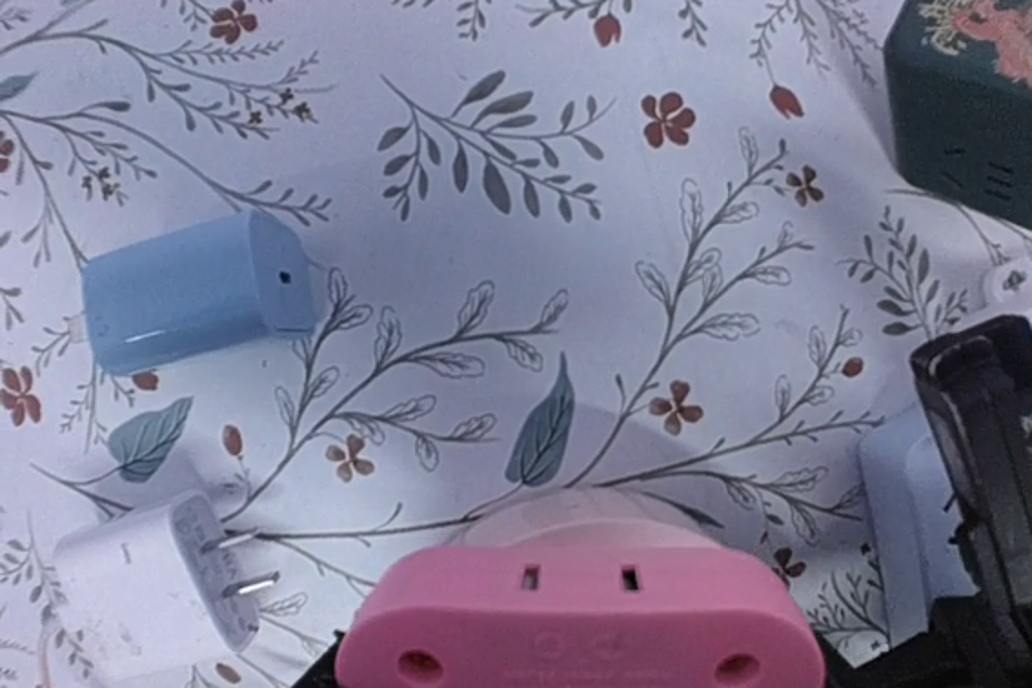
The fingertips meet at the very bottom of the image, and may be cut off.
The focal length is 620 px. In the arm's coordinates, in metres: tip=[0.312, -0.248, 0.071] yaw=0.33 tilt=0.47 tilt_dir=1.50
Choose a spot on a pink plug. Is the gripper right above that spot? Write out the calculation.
Pink plug: at (568, 661)
Where the gripper would land: (579, 666)
Error right in the image ≈ -0.006 m
Error up in the image ≈ 0.015 m
Image right, in the arm's axes = (cos(yaw), sin(yaw)) = (cos(0.33), sin(0.33)) = (0.946, 0.324)
Image up, in the arm's axes = (-sin(yaw), cos(yaw)) = (-0.324, 0.946)
Move = error right * image right + error up * image up = -0.006 * (0.946, 0.324) + 0.015 * (-0.324, 0.946) = (-0.011, 0.012) m
Goal = tip + move = (0.312, -0.248) + (-0.011, 0.012) = (0.301, -0.236) m
Length of the move = sqrt((-0.011)^2 + 0.012^2) = 0.016 m
Lined up (within 0.02 m)? 0.016 < 0.02, so yes
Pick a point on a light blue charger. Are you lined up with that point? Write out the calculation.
Light blue charger: at (212, 286)
Where the gripper would land: (579, 666)
Error right in the image ≈ -0.067 m
Error up in the image ≈ 0.064 m
Image right, in the arm's axes = (cos(yaw), sin(yaw)) = (cos(0.33), sin(0.33)) = (0.946, 0.324)
Image up, in the arm's axes = (-sin(yaw), cos(yaw)) = (-0.324, 0.946)
Move = error right * image right + error up * image up = -0.067 * (0.946, 0.324) + 0.064 * (-0.324, 0.946) = (-0.084, 0.039) m
Goal = tip + move = (0.312, -0.248) + (-0.084, 0.039) = (0.228, -0.209) m
Length of the move = sqrt((-0.084)^2 + 0.039^2) = 0.093 m
Lined up (within 0.02 m)? 0.093 >= 0.02, so no
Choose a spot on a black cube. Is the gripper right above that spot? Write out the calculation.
Black cube: at (996, 37)
Where the gripper would land: (579, 666)
Error right in the image ≈ 0.105 m
Error up in the image ≈ 0.129 m
Image right, in the arm's axes = (cos(yaw), sin(yaw)) = (cos(0.33), sin(0.33)) = (0.946, 0.324)
Image up, in the arm's axes = (-sin(yaw), cos(yaw)) = (-0.324, 0.946)
Move = error right * image right + error up * image up = 0.105 * (0.946, 0.324) + 0.129 * (-0.324, 0.946) = (0.058, 0.156) m
Goal = tip + move = (0.312, -0.248) + (0.058, 0.156) = (0.370, -0.092) m
Length of the move = sqrt(0.058^2 + 0.156^2) = 0.166 m
Lined up (within 0.02 m)? 0.166 >= 0.02, so no
